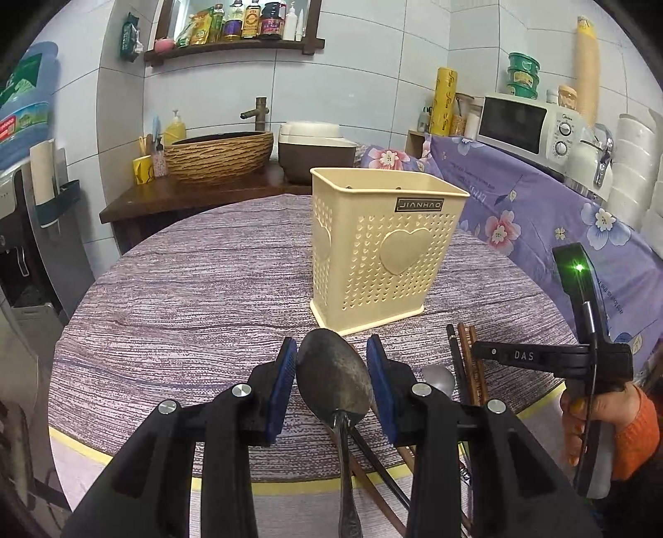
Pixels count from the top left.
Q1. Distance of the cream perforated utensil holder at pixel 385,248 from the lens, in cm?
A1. About 21.0 cm

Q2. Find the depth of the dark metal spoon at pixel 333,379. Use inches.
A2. About 4.4 in

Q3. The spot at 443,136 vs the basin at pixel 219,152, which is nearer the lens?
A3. The basin at pixel 219,152

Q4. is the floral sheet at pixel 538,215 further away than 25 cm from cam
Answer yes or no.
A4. Yes

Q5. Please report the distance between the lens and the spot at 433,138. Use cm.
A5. About 96.0 cm

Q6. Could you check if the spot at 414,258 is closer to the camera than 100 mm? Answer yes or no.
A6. No

